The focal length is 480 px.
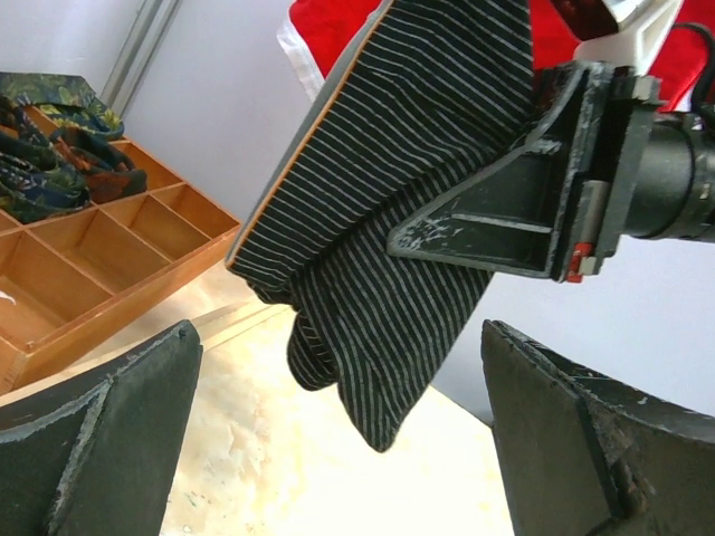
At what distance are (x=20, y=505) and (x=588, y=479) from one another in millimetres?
89

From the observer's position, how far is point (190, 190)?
22.55 inches

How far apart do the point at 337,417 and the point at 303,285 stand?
26.2 cm

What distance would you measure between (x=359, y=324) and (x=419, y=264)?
0.044 metres

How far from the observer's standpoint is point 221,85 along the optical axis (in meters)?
0.653

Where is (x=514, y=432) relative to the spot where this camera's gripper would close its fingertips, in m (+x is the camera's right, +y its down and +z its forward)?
(0.044, 0.021, -0.029)

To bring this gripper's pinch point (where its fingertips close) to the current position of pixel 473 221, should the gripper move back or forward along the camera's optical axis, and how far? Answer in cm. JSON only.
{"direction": "forward", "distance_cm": 9.3}

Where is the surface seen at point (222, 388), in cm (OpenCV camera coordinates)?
(-11.5, 10.2, 40.6)

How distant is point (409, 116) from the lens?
0.233 metres

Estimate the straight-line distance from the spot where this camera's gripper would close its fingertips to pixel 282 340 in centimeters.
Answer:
38.5

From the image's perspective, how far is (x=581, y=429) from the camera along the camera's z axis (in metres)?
0.088

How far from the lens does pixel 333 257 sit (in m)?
0.248

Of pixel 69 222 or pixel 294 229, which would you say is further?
pixel 69 222

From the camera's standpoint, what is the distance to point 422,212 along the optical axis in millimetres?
237

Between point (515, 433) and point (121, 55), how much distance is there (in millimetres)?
696

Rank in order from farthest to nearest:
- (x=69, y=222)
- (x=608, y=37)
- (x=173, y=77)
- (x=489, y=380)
(x=173, y=77) → (x=69, y=222) → (x=608, y=37) → (x=489, y=380)

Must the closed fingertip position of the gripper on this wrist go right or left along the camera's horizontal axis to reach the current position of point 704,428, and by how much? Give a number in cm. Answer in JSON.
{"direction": "right", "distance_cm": 5.5}

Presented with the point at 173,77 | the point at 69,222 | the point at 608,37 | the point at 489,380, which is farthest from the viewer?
the point at 173,77

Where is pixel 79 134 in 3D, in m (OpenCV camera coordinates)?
(-0.274, -0.132, 0.463)

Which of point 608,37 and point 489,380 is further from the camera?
point 608,37

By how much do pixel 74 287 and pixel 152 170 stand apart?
0.880ft

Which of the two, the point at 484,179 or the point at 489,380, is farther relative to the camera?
the point at 484,179

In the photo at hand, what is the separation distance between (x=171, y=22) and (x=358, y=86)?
53.0 centimetres

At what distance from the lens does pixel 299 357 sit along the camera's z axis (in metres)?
0.263

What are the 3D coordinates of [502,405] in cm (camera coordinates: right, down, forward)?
(3.8, 3.7, 12.9)

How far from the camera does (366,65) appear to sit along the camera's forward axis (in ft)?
0.747

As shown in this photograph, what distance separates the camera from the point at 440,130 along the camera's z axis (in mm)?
235
